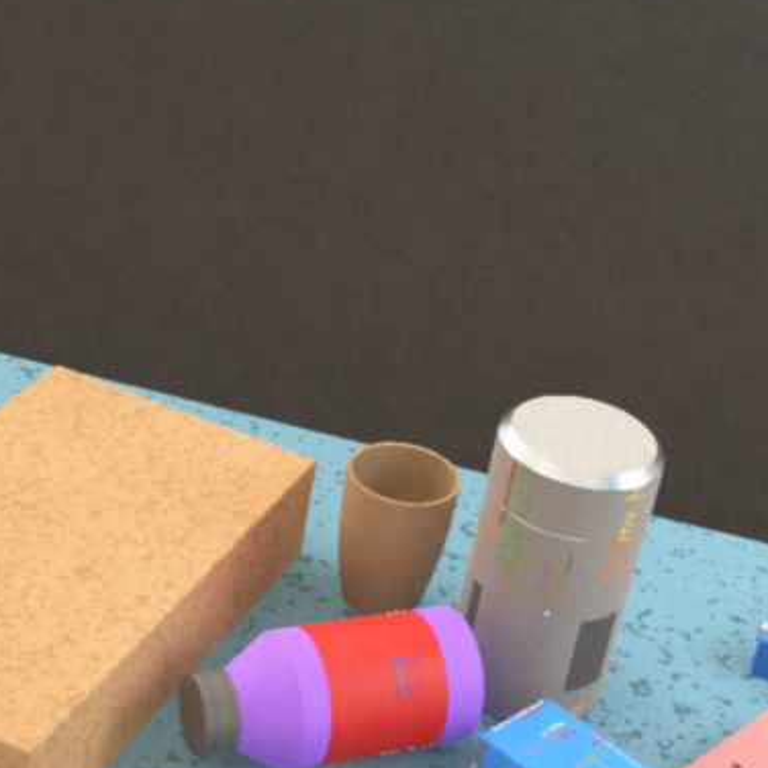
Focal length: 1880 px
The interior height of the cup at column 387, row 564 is 61 millimetres.
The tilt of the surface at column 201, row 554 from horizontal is 0°.
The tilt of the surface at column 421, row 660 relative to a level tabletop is 34°.
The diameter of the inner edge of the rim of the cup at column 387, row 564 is 44 millimetres.
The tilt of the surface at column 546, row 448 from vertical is 88°.
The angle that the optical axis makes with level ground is 29°.
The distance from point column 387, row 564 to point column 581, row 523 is 109 millimetres.
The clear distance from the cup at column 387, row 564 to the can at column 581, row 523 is 19 millimetres.
